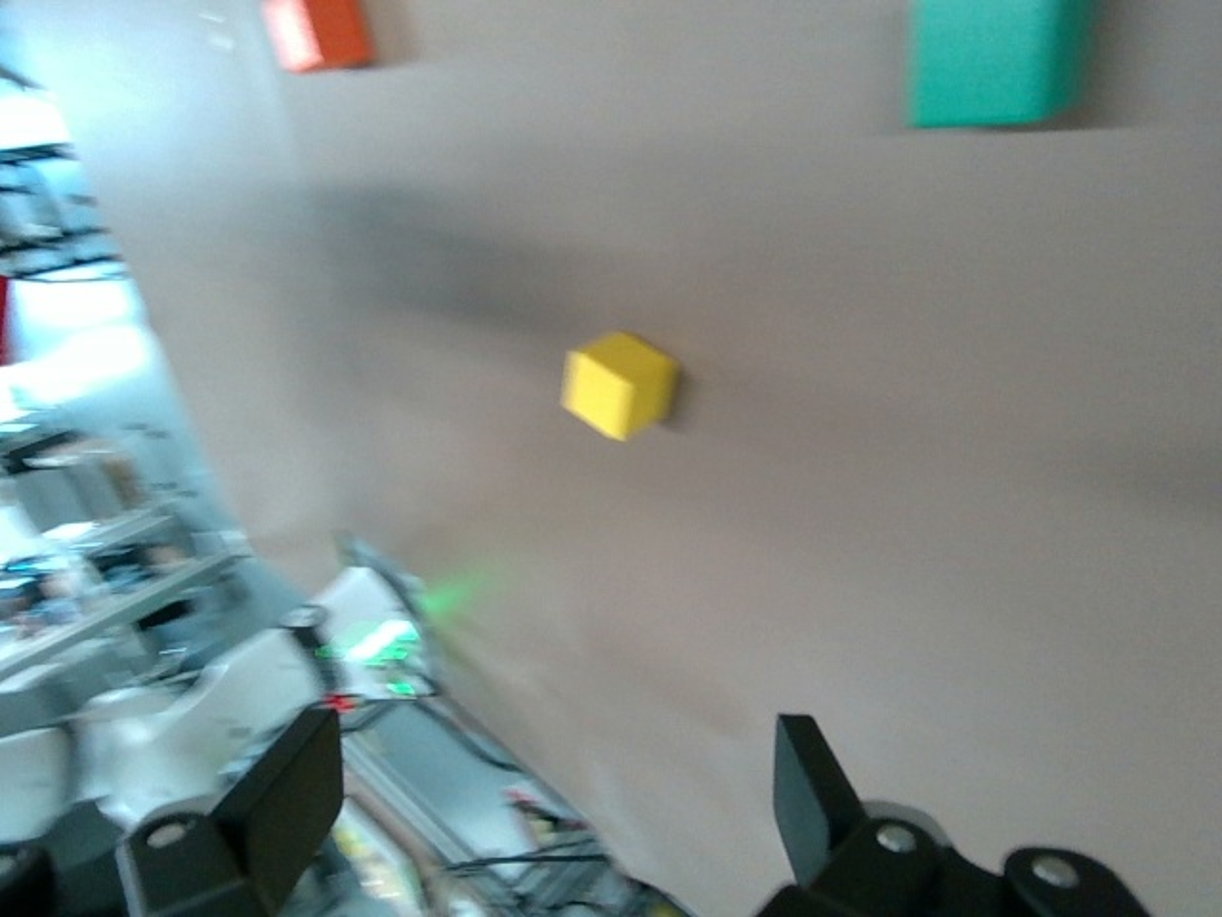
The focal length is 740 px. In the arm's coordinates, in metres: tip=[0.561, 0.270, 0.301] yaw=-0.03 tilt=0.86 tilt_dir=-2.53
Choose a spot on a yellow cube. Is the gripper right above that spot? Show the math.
Yellow cube: at (621, 381)
Going straight down, the gripper lands at: (1015, 327)
Error right in the image: about -0.202 m
Error up in the image: about -0.077 m
Image right, in the arm's axes = (cos(yaw), sin(yaw)) = (cos(-0.03), sin(-0.03)) = (1.000, -0.030)
Image up, in the arm's axes = (-sin(yaw), cos(yaw)) = (0.030, 1.000)
Move = error right * image right + error up * image up = -0.202 * (1.000, -0.030) + (-0.077) * (0.030, 1.000) = (-0.204, -0.071) m
Target = tip + move = (0.561, 0.270) + (-0.204, -0.071) = (0.357, 0.199) m
Length of the move = sqrt((-0.204)^2 + (-0.071)^2) = 0.216 m
Lined up (within 0.02 m)? 0.216 >= 0.02, so no
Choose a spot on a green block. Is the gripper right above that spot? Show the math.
Green block: at (995, 62)
Going straight down, the gripper lands at: (1015, 327)
Error right in the image: about -0.021 m
Error up in the image: about 0.113 m
Image right, in the arm's axes = (cos(yaw), sin(yaw)) = (cos(-0.03), sin(-0.03)) = (1.000, -0.030)
Image up, in the arm's axes = (-sin(yaw), cos(yaw)) = (0.030, 1.000)
Move = error right * image right + error up * image up = -0.021 * (1.000, -0.030) + 0.113 * (0.030, 1.000) = (-0.018, 0.114) m
Target = tip + move = (0.561, 0.270) + (-0.018, 0.114) = (0.543, 0.384) m
Length of the move = sqrt((-0.018)^2 + 0.114^2) = 0.115 m
Lined up (within 0.02 m)? 0.115 >= 0.02, so no
